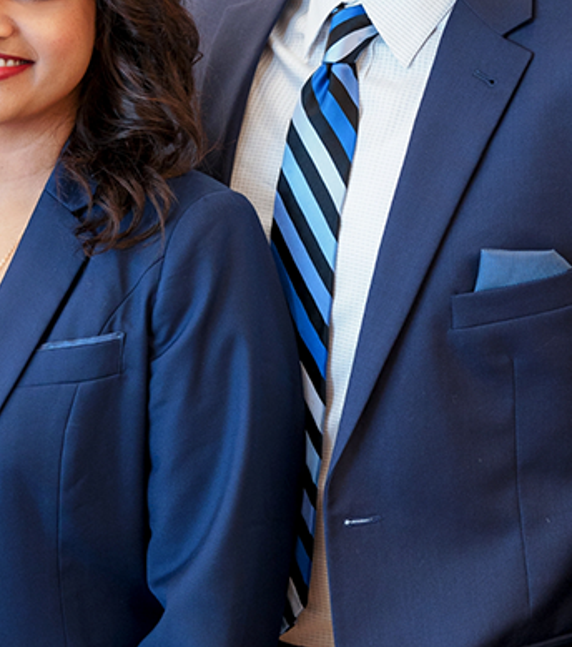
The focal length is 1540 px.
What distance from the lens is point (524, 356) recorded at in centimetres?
146

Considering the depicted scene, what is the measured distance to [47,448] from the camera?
1446 millimetres

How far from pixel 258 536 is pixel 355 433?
0.43 ft

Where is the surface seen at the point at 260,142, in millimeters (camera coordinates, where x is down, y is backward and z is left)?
(-197, -1665, 28)

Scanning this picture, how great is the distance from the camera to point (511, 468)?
1.49 m

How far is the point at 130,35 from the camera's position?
4.95 ft

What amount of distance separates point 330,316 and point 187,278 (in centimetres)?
18

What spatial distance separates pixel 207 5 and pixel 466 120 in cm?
51

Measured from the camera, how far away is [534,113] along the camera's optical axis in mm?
1458

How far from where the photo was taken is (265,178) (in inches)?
64.7

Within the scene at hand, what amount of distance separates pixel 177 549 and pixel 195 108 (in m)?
0.44

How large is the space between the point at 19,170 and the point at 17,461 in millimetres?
311

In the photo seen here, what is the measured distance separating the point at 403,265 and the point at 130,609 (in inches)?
17.1

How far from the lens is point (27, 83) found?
4.82 feet

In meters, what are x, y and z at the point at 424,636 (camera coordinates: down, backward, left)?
(0.30, -1.51, -0.13)

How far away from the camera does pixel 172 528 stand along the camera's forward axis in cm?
147

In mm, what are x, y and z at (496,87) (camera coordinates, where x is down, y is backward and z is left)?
(-227, -1478, -203)

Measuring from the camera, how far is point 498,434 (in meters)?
1.48
